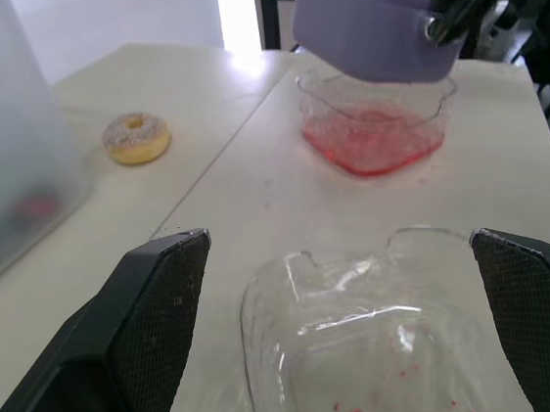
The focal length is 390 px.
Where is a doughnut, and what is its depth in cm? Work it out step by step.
Position in the image: (136, 138)
Opposite edges: (103, 138), (169, 138)
Size in the image = 169 - 103 = 66 px
Real size ≈ 7.4 cm
Distance = focal length × real size / size in the image = 390 × 7.4 / 66 = 43.7 cm
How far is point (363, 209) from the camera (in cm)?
37.7
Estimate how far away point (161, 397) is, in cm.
6.9
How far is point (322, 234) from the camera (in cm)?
35.2
